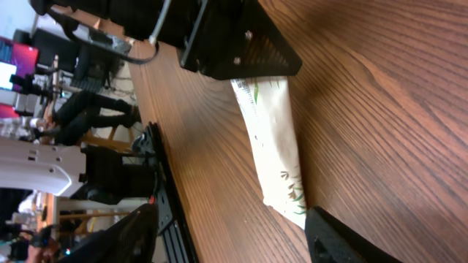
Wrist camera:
Operator: What planar nudge makes the fingers point straight at the white packet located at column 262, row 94?
1: 0.028 metres to the left; 0.007 metres up
2: 0.028 metres to the right; 0.007 metres up
Robot: 2: 0.028 metres to the right; 0.007 metres up
Operator: After going 0.1 metres forward, am I still short of the white packet?
1: Yes
2: No
Robot: 1: Yes
